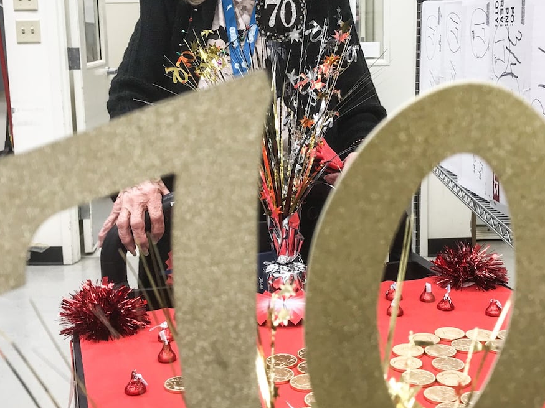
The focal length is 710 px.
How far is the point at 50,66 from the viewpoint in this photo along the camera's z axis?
365cm

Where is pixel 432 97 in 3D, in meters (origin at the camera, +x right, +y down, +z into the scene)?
(0.10, -0.07, 0.45)

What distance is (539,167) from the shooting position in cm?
49

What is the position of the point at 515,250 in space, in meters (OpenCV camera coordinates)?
(0.17, 0.03, 0.50)

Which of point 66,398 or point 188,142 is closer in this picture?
point 188,142

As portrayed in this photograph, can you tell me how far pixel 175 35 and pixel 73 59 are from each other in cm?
216

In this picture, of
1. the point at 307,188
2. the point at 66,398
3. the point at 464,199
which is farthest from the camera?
the point at 66,398

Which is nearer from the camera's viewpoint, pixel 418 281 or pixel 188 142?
pixel 188 142

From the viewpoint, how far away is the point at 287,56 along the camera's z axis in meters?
1.43

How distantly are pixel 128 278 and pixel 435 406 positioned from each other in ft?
3.34

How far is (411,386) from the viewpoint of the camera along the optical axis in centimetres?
101

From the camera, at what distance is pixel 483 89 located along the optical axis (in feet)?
1.51

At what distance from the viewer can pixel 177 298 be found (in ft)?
1.55

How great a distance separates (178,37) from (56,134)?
7.29 feet

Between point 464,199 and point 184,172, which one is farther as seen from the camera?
point 464,199

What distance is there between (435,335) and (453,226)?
9.33ft

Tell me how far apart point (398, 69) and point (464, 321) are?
2.51 meters

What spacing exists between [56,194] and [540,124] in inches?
12.7

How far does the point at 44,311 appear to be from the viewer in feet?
10.8

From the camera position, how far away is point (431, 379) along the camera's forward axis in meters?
1.05

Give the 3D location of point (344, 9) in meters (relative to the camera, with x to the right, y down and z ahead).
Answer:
(0.19, -0.51, 1.85)

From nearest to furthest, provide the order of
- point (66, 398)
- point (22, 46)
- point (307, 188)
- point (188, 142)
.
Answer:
1. point (188, 142)
2. point (307, 188)
3. point (66, 398)
4. point (22, 46)

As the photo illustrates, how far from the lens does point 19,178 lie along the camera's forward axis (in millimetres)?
444
